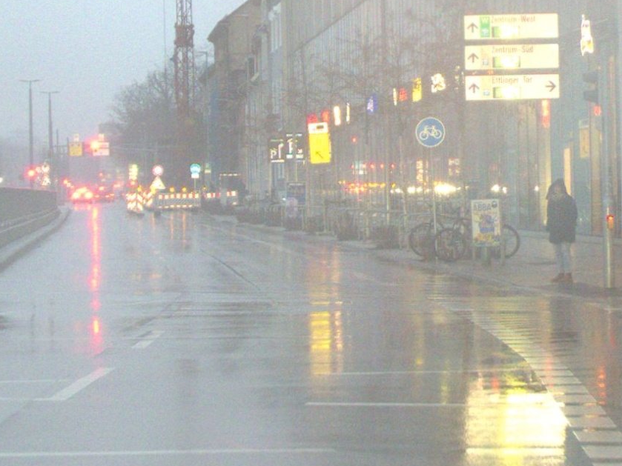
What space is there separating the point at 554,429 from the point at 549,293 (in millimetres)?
2535

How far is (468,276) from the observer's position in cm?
4737

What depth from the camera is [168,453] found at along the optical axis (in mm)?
13163

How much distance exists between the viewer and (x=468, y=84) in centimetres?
4733

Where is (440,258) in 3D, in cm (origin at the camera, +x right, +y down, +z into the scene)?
(243, 47, 4750)

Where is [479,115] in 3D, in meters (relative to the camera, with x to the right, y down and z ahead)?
(3.46, -2.40, 52.19)

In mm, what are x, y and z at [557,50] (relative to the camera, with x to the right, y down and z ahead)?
(4595, -3383, 47232)

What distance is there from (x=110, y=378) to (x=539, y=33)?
1200 inches

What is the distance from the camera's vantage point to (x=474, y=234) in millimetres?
47386

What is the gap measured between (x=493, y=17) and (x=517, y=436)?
25.6 feet

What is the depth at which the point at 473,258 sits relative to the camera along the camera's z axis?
47393 millimetres

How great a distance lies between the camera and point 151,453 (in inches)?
518

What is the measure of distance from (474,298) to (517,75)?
13.8 feet

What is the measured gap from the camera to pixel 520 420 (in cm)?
4746

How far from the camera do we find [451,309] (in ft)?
156

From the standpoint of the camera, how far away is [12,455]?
12.9 m

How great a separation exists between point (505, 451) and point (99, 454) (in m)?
35.0

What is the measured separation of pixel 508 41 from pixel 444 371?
805cm
